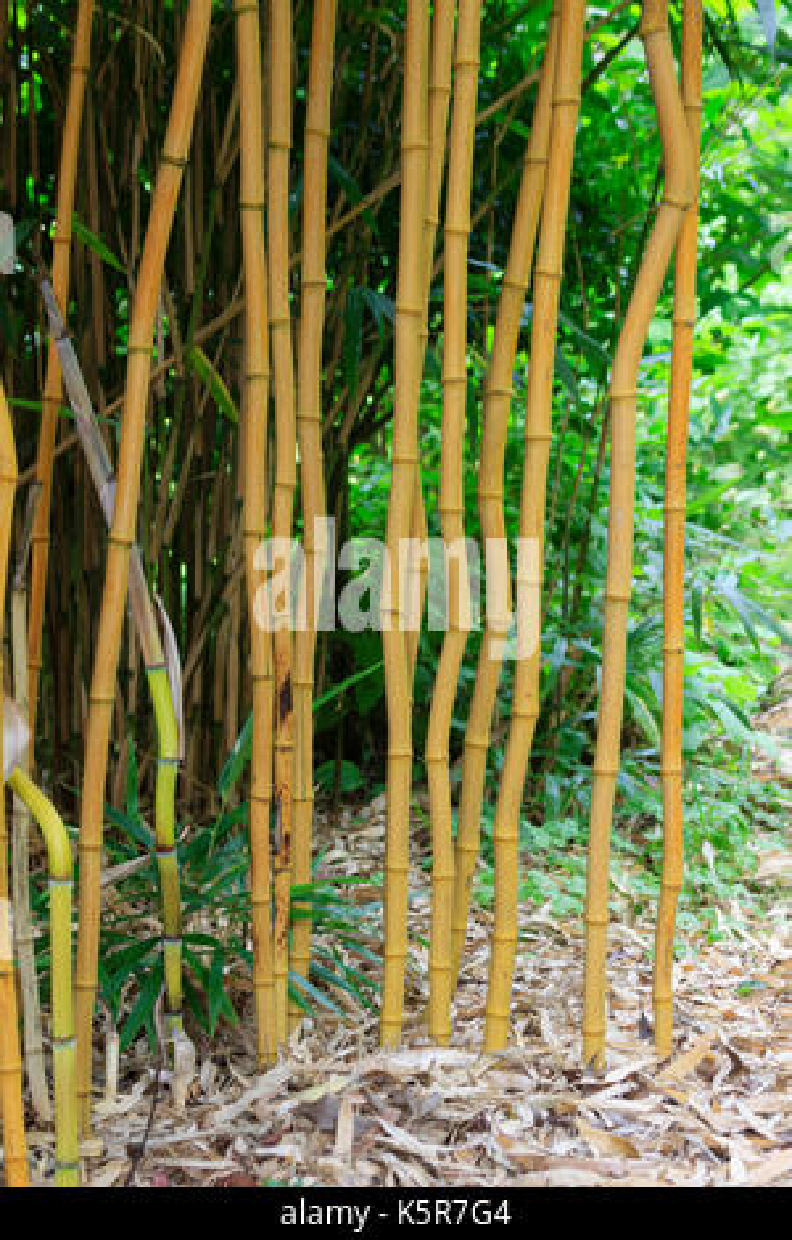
**Question:** Before the grasp: does the dry bamboo leaf at pixel column 257, row 1093 fit within a 0.05 metres grip aperture?
**Answer:** yes

**Question:** If you measured straight from the dry bamboo leaf at pixel column 257, row 1093 to the curved bamboo stick at pixel column 149, row 660 with a ruler, what would you get? Roughly is fine.
**Answer:** 0.6 metres

**Question:** Which object, the green leaf at pixel column 236, row 758 or the curved bamboo stick at pixel column 149, row 660, has more distance to the camera?
**Answer:** the green leaf

**Question:** From end to end, how long is the curved bamboo stick at pixel column 149, row 660? Roughly is fine.
**Answer:** 1.0 metres

**Question:** Is the width of the bamboo leaf at pixel column 212, row 381 above 0.043 metres?
**Answer:** no

**Question:** I'm wondering how far the bamboo leaf at pixel column 212, row 381 is from the green leaf at pixel column 236, row 758. Roughly is fine.
**Answer:** 0.6 metres

